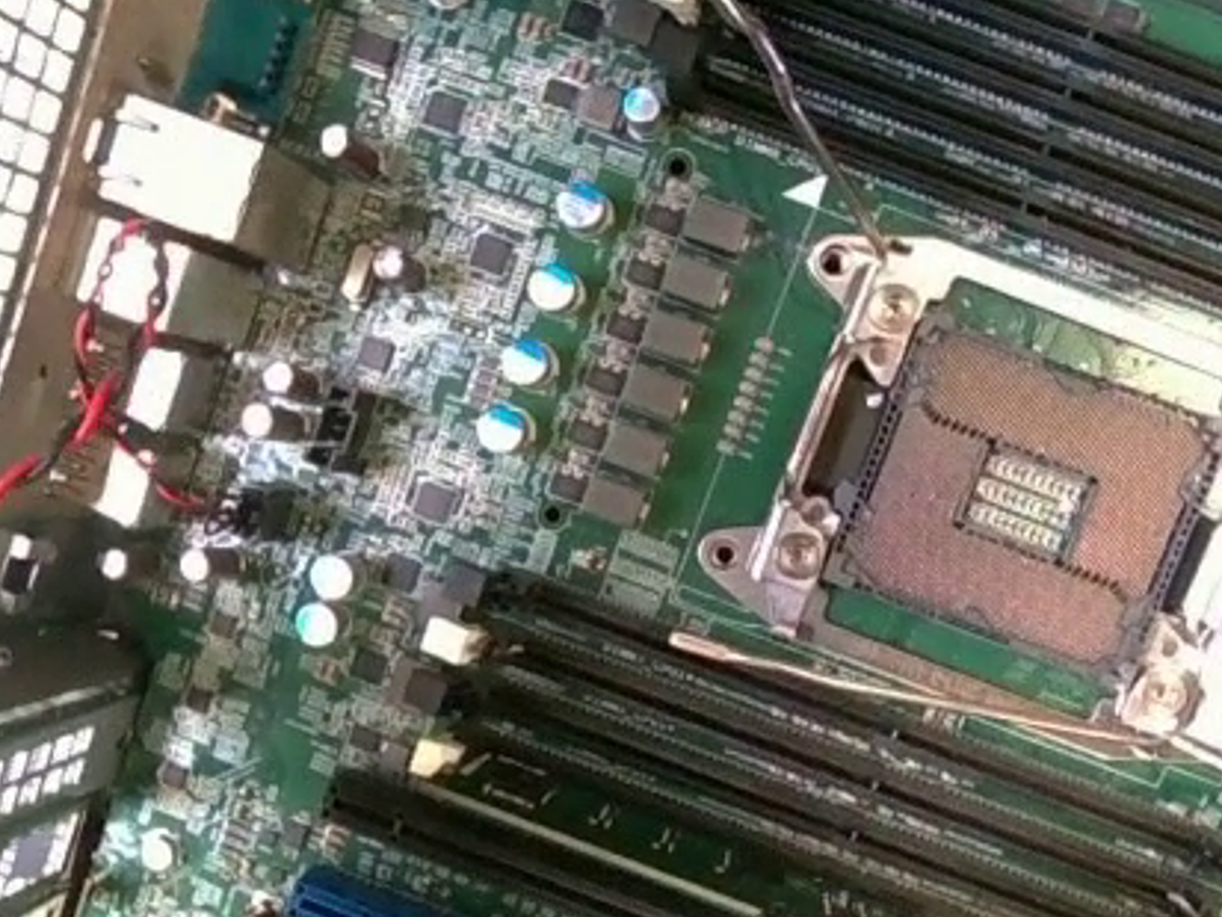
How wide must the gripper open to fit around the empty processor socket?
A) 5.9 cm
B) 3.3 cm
A
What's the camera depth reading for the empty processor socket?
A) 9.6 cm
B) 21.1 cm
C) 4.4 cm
B
